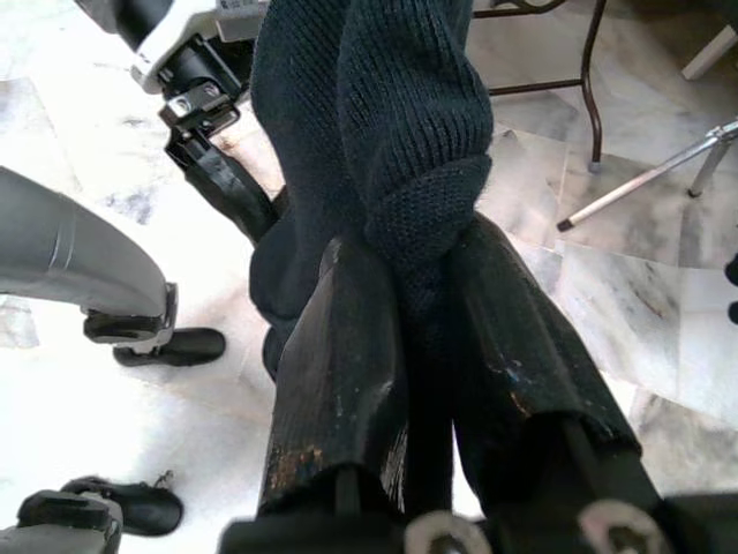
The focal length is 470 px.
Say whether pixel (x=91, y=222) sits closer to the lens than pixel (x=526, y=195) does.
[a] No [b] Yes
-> b
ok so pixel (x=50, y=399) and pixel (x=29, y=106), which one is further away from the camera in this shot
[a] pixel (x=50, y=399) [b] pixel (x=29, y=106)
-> b
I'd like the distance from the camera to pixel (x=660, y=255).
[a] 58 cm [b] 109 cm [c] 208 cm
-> b
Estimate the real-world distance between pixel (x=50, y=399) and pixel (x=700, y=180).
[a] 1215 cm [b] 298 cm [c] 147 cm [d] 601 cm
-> c
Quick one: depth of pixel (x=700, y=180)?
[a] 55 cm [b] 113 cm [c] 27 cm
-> b
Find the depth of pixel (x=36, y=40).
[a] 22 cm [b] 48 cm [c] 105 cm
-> c
